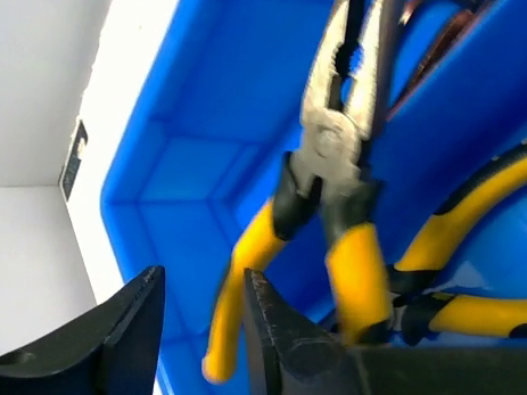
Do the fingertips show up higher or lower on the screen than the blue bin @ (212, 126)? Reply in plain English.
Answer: In the picture, the fingertips appear lower than the blue bin @ (212, 126).
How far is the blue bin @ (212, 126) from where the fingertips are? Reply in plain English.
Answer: The straight-line distance between the gripper tips and the blue bin is 9.1 cm.
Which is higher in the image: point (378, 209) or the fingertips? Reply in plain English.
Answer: Point (378, 209) is higher in the image.
